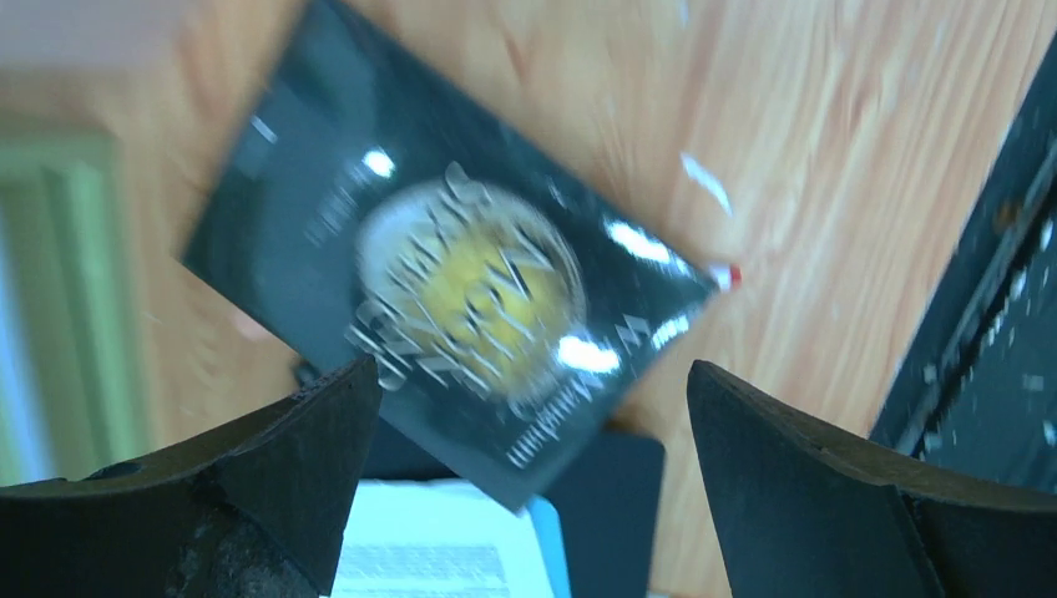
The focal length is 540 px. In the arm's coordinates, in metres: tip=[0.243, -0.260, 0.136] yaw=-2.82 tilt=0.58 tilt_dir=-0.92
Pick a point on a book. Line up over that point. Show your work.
Book: pixel (401, 237)
Spot straight below the gripper: (577, 274)
Offset right in the picture ≈ -0.080 m
Offset up in the picture ≈ 0.012 m
Picture right, in the arm's axes = (cos(yaw), sin(yaw)) = (cos(-2.82), sin(-2.82)) = (-0.949, -0.316)
Picture up, in the arm's axes = (-sin(yaw), cos(yaw)) = (0.316, -0.949)
Move = offset right · picture right + offset up · picture up = -0.080 · (-0.949, -0.316) + 0.012 · (0.316, -0.949) = (0.080, 0.014) m
Goal = tip + move = (0.243, -0.260) + (0.080, 0.014) = (0.323, -0.246) m
Distance to move = √(0.080² + 0.014²) = 0.081 m
Lined up before moving (within 0.02 m)? 0.081 ≥ 0.02, so no
